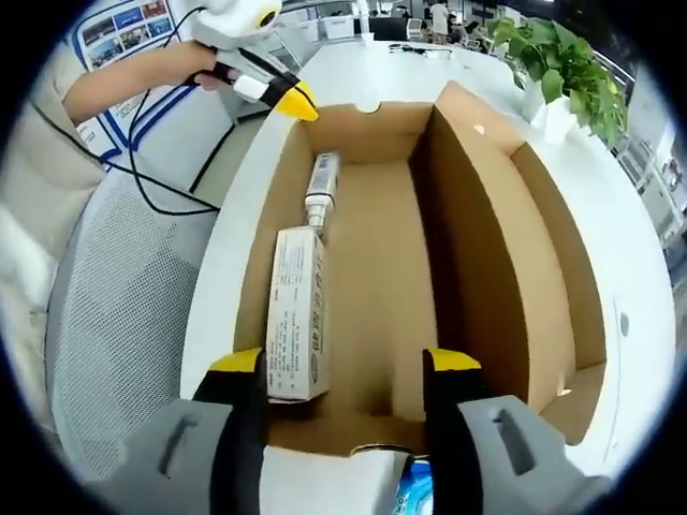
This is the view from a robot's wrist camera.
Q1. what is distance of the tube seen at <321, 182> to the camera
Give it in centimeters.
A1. 23.0 centimeters, roughly.

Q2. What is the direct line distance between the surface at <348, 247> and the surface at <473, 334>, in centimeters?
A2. approx 14.0 centimeters

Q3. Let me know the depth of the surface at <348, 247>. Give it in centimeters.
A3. About 22.2 centimeters.

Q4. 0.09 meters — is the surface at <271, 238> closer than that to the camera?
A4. No

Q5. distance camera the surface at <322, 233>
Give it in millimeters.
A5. 216 millimeters, roughly.

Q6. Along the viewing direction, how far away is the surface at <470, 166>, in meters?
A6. Roughly 0.146 meters from the viewpoint.

